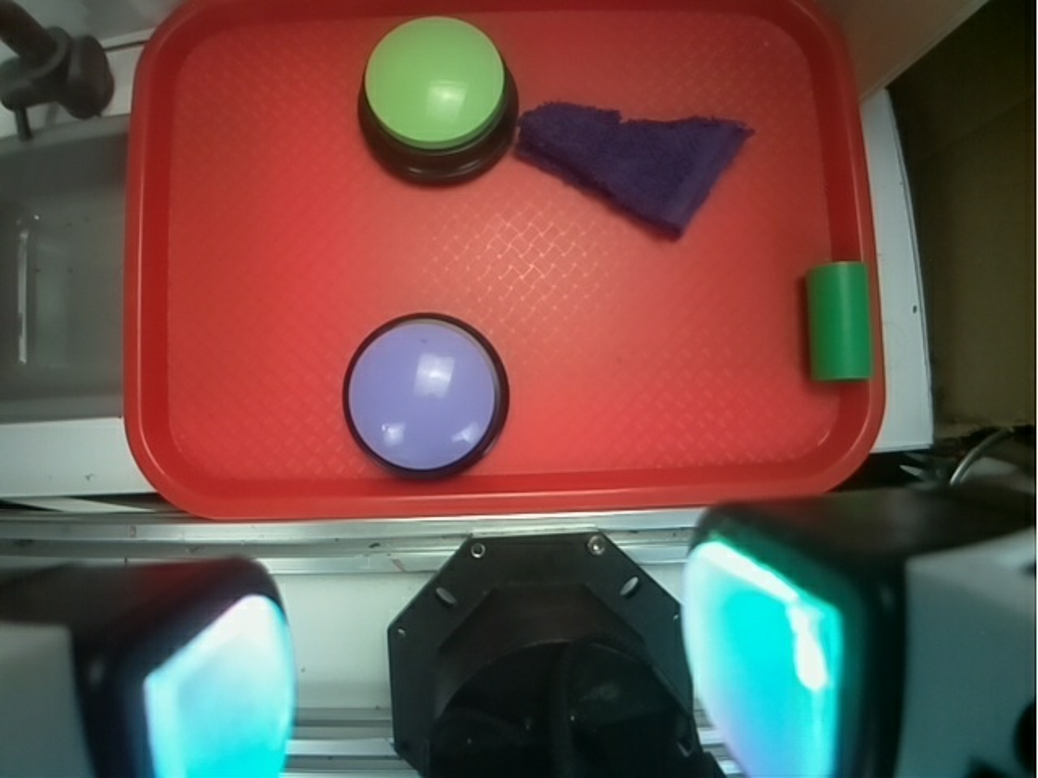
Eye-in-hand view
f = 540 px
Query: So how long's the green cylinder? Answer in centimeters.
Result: 6.2 centimetres.
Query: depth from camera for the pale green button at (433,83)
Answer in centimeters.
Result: 26.1 centimetres.
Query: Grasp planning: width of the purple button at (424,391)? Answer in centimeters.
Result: 7.7 centimetres.
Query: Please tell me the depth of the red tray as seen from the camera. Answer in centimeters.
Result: 29.2 centimetres.
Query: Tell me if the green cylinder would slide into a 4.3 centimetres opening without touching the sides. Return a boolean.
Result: True
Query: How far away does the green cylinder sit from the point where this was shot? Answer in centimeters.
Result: 27.3 centimetres.
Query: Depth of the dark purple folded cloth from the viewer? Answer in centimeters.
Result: 28.1 centimetres.
